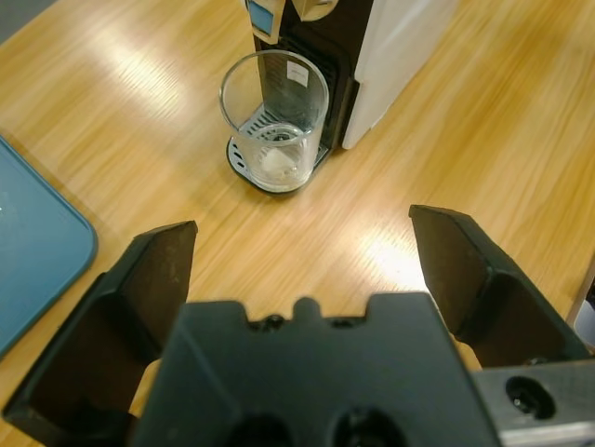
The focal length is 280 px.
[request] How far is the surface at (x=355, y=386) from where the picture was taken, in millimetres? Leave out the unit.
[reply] 41
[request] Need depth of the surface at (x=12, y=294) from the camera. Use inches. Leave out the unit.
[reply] 9.5
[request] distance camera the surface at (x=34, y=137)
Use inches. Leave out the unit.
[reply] 11.2
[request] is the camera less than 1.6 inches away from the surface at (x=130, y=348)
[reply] No
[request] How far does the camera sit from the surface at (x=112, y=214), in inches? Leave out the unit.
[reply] 10.5
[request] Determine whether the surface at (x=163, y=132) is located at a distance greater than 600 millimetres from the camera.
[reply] No
